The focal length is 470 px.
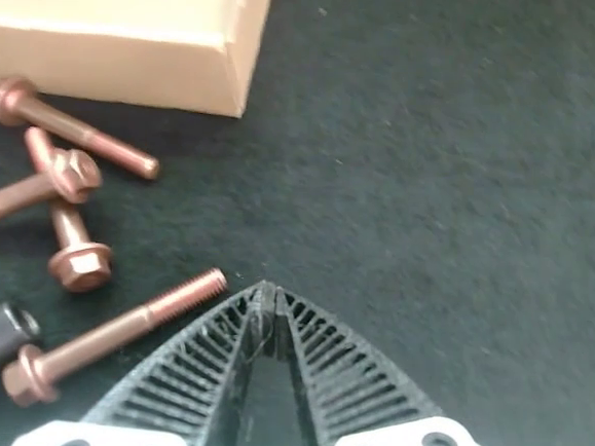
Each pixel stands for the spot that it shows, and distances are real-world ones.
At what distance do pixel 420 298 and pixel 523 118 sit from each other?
0.094 meters

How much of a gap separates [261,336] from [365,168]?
0.097m

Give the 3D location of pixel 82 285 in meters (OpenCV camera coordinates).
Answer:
(-0.077, 0.022, 0.166)

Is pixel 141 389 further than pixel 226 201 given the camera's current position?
No

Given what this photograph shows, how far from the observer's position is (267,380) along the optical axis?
161 millimetres

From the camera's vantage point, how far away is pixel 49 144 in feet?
0.618

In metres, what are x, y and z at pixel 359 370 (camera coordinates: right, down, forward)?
(0.013, 0.030, 0.096)

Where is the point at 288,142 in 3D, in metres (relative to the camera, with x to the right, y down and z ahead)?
(-0.004, -0.035, 0.199)

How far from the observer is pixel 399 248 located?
18.0 cm

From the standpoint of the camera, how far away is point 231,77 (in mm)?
183

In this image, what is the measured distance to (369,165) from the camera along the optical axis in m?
0.194

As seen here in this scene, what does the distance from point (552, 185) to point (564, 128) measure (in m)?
0.029

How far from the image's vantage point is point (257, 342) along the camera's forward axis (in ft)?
0.397

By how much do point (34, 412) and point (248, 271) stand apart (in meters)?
0.086

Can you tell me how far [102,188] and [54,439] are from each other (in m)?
0.134

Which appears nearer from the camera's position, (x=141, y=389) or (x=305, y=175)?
(x=141, y=389)

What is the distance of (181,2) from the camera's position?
228 mm

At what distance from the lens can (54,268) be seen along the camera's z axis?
0.164 metres

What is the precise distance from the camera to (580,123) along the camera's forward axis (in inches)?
7.94

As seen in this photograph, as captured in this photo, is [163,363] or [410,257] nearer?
[163,363]

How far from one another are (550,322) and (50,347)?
178 mm
